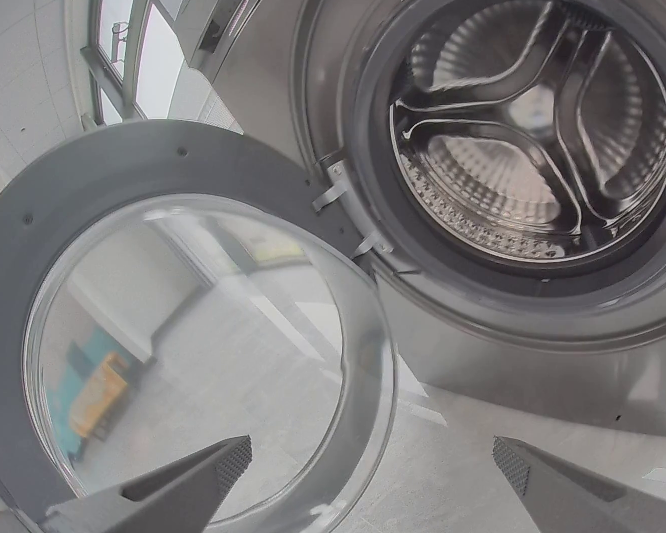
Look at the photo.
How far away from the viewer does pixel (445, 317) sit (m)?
0.345m
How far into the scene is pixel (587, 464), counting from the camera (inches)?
8.9in
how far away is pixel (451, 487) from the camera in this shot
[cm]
34.3cm
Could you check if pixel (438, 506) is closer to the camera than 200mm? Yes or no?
no
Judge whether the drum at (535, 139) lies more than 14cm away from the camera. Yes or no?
yes
